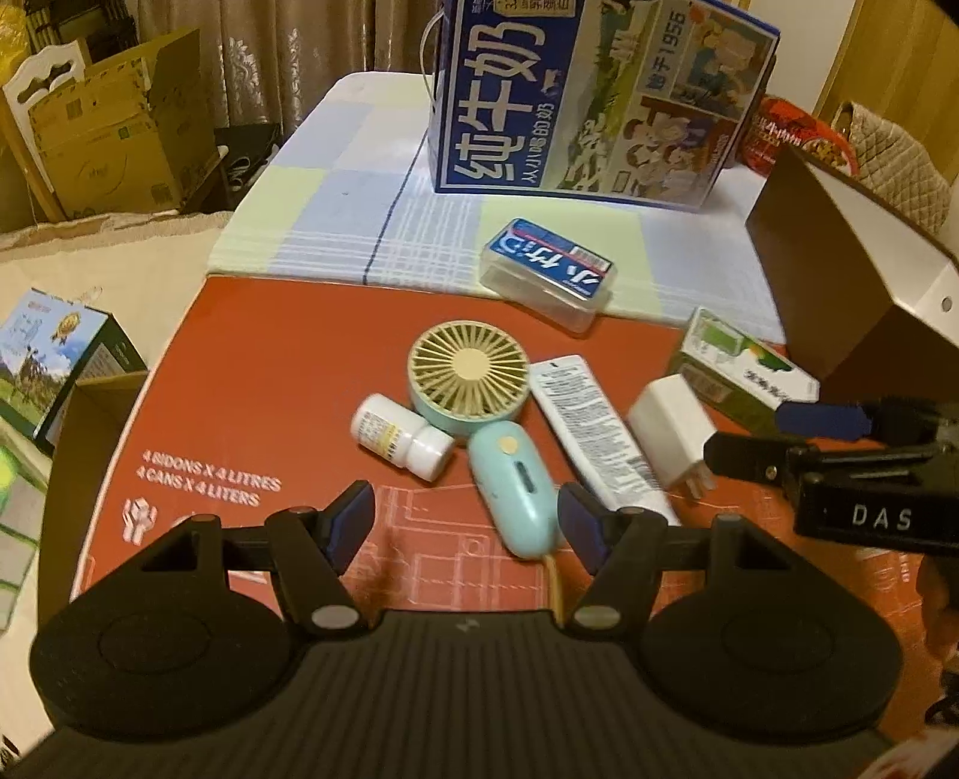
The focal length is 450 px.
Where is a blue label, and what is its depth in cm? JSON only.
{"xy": [549, 273], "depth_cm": 27.3}
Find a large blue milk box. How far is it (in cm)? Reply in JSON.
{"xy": [594, 96], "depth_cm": 29.1}
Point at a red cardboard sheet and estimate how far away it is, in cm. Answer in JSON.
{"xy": [270, 372], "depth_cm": 25.3}
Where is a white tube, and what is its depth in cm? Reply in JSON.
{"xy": [594, 423], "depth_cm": 24.5}
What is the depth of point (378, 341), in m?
0.273
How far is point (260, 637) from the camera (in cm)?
5.2
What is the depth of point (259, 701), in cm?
4.0
